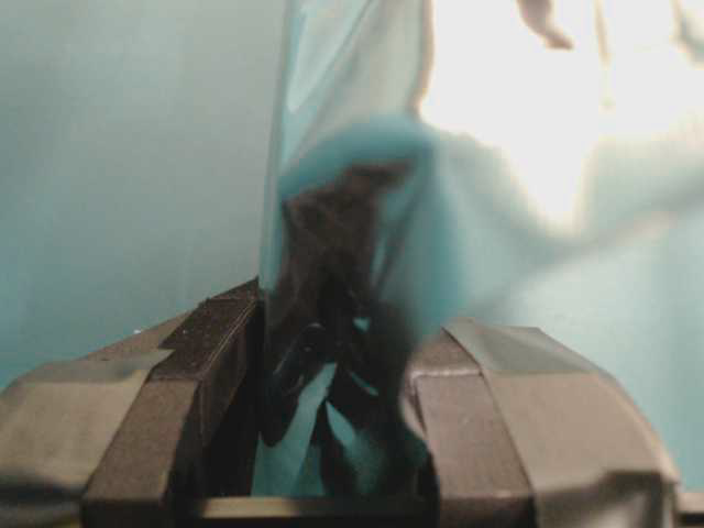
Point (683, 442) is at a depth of 17.4 centimetres.
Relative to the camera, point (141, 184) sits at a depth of 19.7 centimetres.
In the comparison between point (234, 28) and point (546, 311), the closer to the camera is point (546, 311).
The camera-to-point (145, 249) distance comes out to 18.8 centimetres.
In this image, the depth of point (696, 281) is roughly 19.6 centimetres.
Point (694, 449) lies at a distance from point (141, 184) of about 16.2 centimetres.
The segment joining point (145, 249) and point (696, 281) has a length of 15.3 centimetres.
